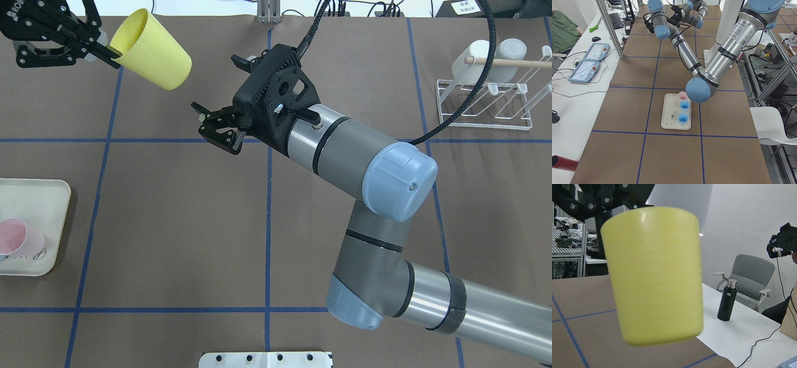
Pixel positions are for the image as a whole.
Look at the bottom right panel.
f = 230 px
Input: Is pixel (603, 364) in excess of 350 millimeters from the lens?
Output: yes
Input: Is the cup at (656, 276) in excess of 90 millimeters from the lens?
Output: yes
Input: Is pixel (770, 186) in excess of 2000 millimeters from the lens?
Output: yes
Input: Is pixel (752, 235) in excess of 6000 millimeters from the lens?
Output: no
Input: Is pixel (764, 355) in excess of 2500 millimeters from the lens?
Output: no
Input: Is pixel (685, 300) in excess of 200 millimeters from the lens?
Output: no
